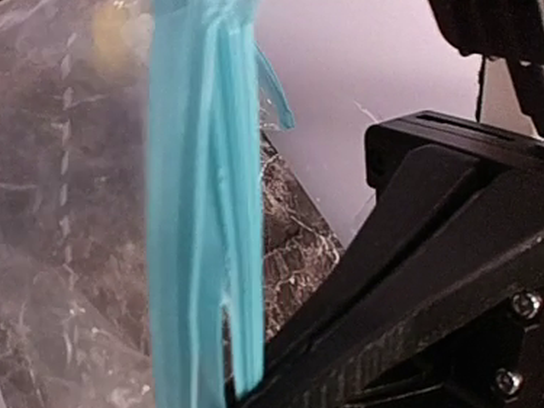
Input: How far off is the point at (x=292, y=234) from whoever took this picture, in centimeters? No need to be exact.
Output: Its depth is about 53 centimeters.
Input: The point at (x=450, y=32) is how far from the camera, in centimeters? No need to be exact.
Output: The depth is 10 centimeters.
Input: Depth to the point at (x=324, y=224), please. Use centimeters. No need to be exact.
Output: Depth: 61 centimeters.
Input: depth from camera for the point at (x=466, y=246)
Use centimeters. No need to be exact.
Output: I'd say 9 centimeters.
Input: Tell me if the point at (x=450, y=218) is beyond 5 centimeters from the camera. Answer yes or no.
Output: Yes.
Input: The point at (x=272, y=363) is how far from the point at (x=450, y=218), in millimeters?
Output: My estimate is 45 millimeters.
